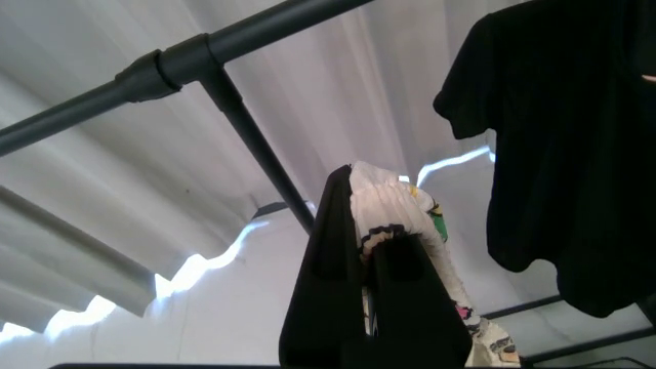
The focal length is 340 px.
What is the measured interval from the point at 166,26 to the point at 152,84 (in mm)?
859

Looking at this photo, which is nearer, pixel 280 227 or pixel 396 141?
pixel 396 141

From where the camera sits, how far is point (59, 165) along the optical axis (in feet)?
3.758

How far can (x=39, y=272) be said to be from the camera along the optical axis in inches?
51.50

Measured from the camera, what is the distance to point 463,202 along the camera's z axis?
1.345 meters

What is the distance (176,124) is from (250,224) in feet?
2.113

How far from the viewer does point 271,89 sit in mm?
1154

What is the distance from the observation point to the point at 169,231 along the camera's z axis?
4.748ft

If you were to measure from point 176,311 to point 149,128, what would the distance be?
32.86 inches

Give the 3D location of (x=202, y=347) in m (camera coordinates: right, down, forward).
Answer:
(-0.499, 0.661, 1.350)

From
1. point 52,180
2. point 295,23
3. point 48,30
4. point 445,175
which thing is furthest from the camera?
point 445,175

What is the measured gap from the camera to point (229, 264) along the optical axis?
1.570m

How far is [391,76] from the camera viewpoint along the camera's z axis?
3.894 feet

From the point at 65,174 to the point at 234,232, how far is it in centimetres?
72.7

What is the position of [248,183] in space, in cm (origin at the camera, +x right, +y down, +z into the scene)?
(-34.6, -0.6, 150.8)

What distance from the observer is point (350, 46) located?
1.070m

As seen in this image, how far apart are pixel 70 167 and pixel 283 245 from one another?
0.856m

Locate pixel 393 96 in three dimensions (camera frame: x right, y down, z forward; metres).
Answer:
(0.253, -0.332, 1.251)

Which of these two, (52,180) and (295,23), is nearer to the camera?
(295,23)

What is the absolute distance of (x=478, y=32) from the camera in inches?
16.04

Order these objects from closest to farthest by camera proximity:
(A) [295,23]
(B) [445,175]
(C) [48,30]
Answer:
(A) [295,23]
(C) [48,30]
(B) [445,175]

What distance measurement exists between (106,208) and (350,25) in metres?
1.110

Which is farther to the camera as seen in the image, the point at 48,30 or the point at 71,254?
the point at 71,254
